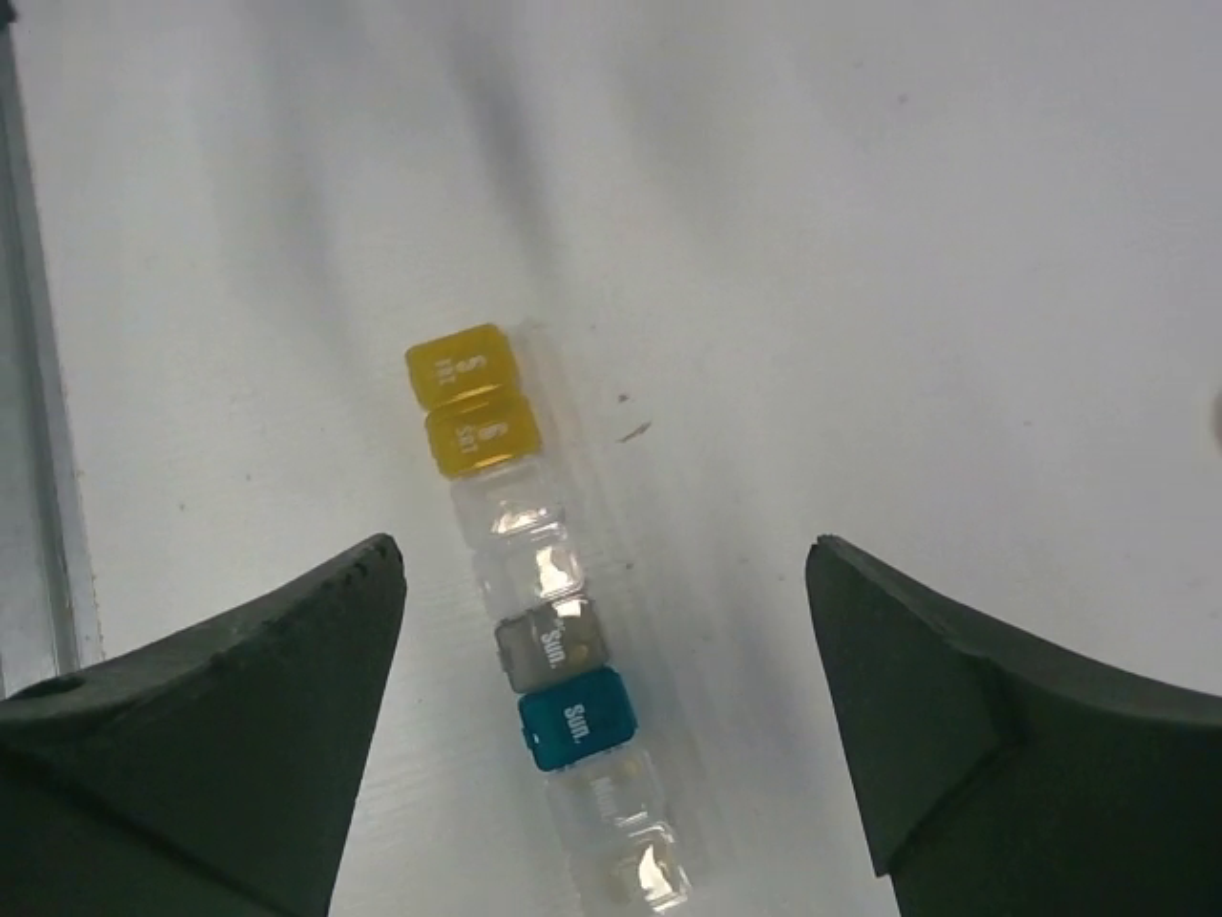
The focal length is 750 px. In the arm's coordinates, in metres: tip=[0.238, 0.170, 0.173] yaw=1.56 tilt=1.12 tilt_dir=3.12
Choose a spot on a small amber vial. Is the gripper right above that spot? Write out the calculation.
Small amber vial: pixel (478, 434)
Where the gripper would land: (602, 600)
Gap right in the picture ≈ -0.050 m
Gap up in the picture ≈ 0.062 m
Picture right, in the arm's axes = (cos(yaw), sin(yaw)) = (cos(1.56), sin(1.56)) = (0.011, 1.000)
Picture up, in the arm's axes = (-sin(yaw), cos(yaw)) = (-1.000, 0.011)
Move = gap right · picture right + gap up · picture up = -0.050 · (0.011, 1.000) + 0.062 · (-1.000, 0.011) = (-0.063, -0.049) m
Goal = tip + move = (0.238, 0.170) + (-0.063, -0.049) = (0.175, 0.121) m
Length of the move = √((-0.063)² + (-0.049)²) = 0.080 m
Lined up (within 0.02 m)? 0.080 ≥ 0.02, so no
